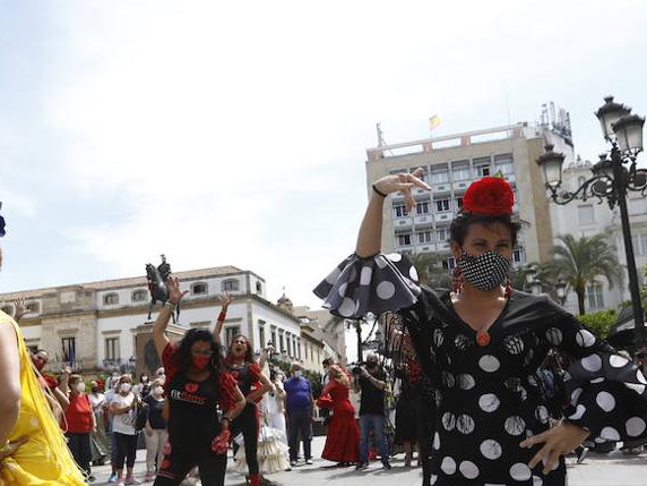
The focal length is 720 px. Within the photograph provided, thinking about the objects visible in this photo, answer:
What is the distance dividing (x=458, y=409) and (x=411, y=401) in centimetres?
706

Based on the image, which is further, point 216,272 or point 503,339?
point 216,272

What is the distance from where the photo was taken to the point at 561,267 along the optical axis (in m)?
48.0

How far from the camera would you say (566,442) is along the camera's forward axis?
2167mm

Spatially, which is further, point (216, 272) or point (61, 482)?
point (216, 272)

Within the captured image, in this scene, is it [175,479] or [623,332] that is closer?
[175,479]

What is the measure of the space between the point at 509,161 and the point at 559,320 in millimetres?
71378

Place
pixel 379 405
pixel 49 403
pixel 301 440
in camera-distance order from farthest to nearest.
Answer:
pixel 301 440 > pixel 379 405 > pixel 49 403

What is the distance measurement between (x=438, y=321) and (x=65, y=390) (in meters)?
8.76

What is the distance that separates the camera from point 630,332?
12832 millimetres

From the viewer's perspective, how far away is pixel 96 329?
6234 centimetres

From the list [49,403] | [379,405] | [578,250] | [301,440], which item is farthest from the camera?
[578,250]

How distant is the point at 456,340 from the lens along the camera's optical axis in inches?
93.2

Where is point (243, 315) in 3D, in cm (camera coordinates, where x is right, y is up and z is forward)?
(-698, -643, 6208)

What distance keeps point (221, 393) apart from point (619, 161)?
9.08m

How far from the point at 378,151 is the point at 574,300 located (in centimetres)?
2695

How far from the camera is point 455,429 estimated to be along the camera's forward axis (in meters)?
2.33

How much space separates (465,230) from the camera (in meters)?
2.49

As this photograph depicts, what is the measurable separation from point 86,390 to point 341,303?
11.8 m

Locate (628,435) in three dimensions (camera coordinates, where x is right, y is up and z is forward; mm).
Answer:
(940, -605, 2269)

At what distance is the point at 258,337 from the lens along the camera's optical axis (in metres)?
63.4

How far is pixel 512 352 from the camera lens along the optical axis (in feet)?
7.57

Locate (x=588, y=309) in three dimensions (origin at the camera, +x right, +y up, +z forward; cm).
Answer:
(2141, -572, 6054)
